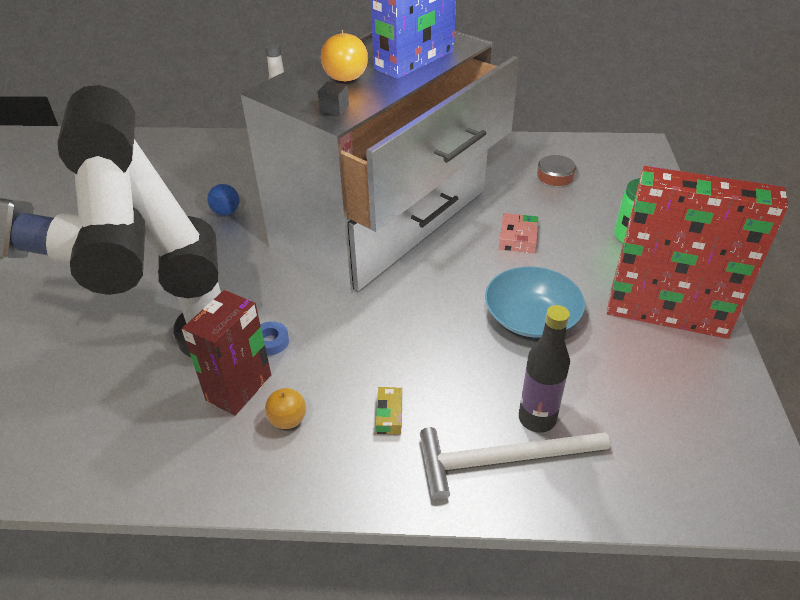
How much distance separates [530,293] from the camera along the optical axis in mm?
1288

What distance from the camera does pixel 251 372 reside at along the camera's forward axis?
1104mm

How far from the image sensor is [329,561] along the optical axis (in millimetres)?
1847

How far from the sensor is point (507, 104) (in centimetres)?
133.1

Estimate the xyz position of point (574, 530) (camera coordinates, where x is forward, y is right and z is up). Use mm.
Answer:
(956, 240, -317)

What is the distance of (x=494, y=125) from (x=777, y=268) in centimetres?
185.7

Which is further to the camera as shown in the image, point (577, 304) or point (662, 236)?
point (577, 304)

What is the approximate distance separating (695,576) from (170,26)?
13.945 ft

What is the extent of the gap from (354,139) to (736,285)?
29.38 inches

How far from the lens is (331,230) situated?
1.232 m

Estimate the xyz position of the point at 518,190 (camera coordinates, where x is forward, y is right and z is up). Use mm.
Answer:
(1543, 264, 243)

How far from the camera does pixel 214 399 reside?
1106mm

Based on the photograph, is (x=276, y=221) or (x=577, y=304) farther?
(x=276, y=221)

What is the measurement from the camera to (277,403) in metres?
1.052

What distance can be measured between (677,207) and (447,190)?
0.476 m

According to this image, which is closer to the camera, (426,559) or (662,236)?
(662,236)

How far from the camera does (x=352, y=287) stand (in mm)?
1302
